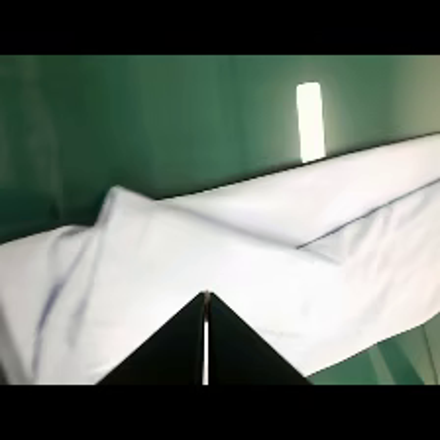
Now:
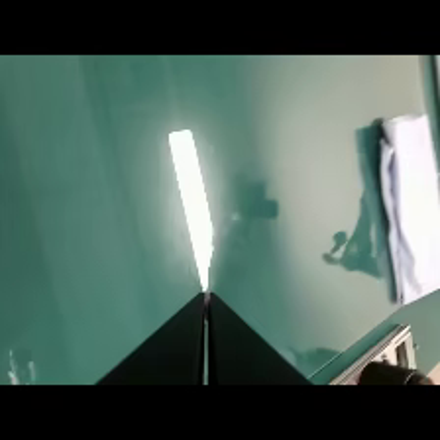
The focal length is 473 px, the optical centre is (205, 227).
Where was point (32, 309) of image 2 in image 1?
out of view
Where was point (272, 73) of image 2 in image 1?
out of view
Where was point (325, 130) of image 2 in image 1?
out of view
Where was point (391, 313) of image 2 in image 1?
out of view
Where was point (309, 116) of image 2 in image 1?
out of view
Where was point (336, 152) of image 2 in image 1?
out of view
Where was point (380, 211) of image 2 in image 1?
out of view
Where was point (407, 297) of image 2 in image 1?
out of view
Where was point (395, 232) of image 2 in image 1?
out of view
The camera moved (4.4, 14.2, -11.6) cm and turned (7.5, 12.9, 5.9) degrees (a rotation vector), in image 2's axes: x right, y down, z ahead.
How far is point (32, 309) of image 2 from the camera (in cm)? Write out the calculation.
In image 1: out of view, so can't triangulate
Estimated depth: about 42.4 cm
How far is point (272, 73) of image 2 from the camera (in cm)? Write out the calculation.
In image 1: out of view, so can't triangulate
Estimated depth: about 64.5 cm
